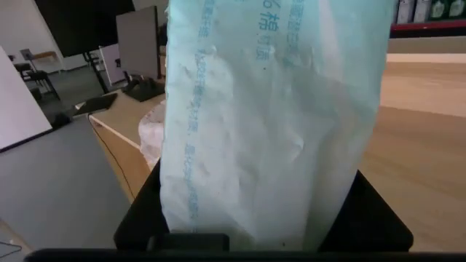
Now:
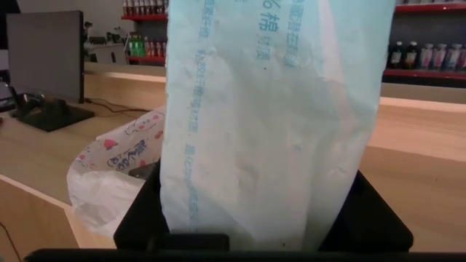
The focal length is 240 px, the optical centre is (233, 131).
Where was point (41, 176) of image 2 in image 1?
[132, 130]
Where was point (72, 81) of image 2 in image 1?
[152, 63]
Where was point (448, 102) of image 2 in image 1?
out of view
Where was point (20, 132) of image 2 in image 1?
[126, 102]
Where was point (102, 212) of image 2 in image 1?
[152, 150]
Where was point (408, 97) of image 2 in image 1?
[443, 53]
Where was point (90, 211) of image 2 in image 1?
[147, 149]
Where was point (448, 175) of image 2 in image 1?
out of view
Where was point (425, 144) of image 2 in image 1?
out of view
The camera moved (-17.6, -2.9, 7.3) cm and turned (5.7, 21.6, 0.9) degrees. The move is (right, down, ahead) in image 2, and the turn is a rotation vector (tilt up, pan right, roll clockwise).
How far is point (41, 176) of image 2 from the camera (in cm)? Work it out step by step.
In image 1: (132, 130)
Lens distortion: small
With the camera's turn undone = (132, 130) rotated by (-5.7, -21.6, -0.9) degrees = (-3, 160)
Shift in x = -3 − 41 = -44 px
Pixels from centre = -3 − 233 = -236 px
Depth = (focal length × move right − pixels from centre × move ahead) / shift = (240 × (-17.6) − (-236) × 7.3) / (-44) = (-4224 − (-1722.8)) / (-44) = -2501.2 / (-44) = 56.8 cm
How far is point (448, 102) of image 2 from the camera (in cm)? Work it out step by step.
In image 1: out of view, so can't triangulate
Estimated depth ≈ 48.5 cm
